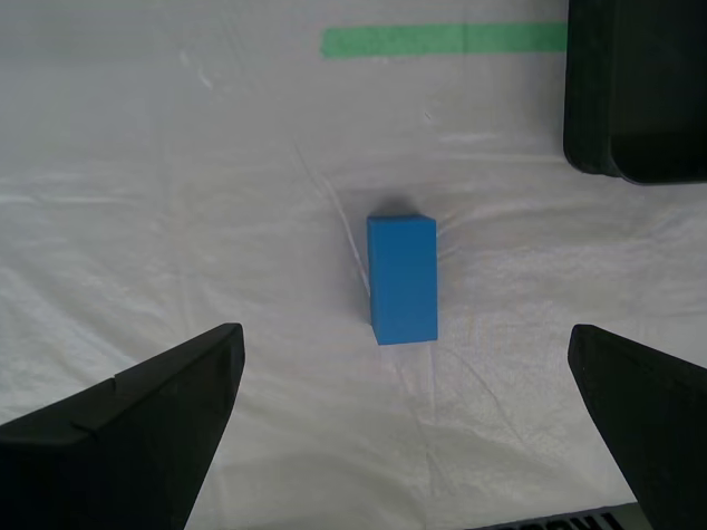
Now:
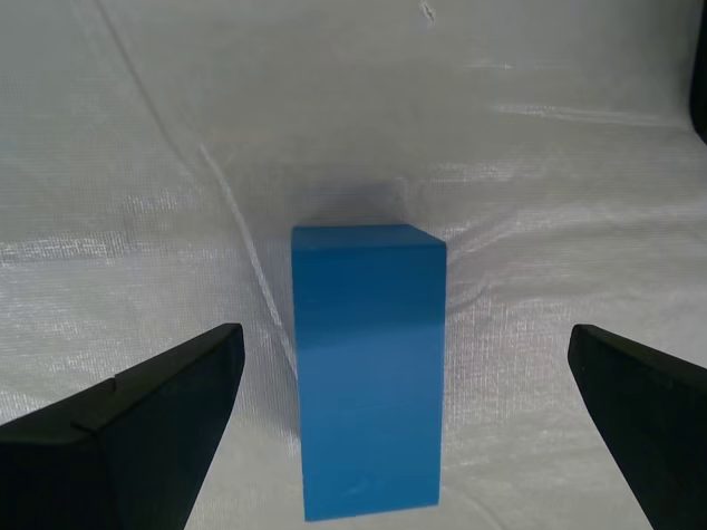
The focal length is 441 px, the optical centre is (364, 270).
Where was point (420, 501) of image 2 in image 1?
[429, 338]
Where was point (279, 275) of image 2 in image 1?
[359, 240]
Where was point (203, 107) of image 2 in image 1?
[327, 164]
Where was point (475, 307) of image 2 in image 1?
[456, 255]
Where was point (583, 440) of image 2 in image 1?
[519, 328]
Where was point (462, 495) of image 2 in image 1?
[453, 358]
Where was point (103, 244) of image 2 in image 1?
[281, 227]
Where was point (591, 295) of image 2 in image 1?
[517, 248]
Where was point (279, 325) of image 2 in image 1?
[360, 266]
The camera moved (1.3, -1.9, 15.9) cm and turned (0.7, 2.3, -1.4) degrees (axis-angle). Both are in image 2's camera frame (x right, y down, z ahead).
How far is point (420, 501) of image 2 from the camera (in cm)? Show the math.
Same point in image 1: (429, 338)
Lens distortion: small
Corrected for the turn = (429, 338) rotated by (-0.7, -2.3, 1.4) degrees = (409, 345)
Disparity in y = 345 − 501 = -156 px
Pixels from centre = 345 − 270 = 75 px
Depth = (focal length × move down − pixels from centre × move ahead) ÷ disparity = (441 × (-1.9) − 75 × 15.9) ÷ (-156) = (-837.9 − 1192.5) ÷ (-156) = -2030.4 ÷ (-156) = 13.0 cm
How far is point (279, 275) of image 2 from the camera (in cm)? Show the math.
Same point in image 1: (359, 240)
Lens distortion: small
Corrected for the turn = (359, 240) rotated by (-0.7, -2.3, 1.4) degrees = (342, 245)
Disparity in x = 342 − 279 = 63 px
Pixels from centre = 342 − 364 = -22 px
Depth = (focal length × move right − pixels from centre × move ahead) ÷ disparity = (441 × 1.3 − (-22) × 15.9) ÷ 63 = (573.3 − (-349.8)) ÷ 63 = 923.1 ÷ 63 = 14.7 cm
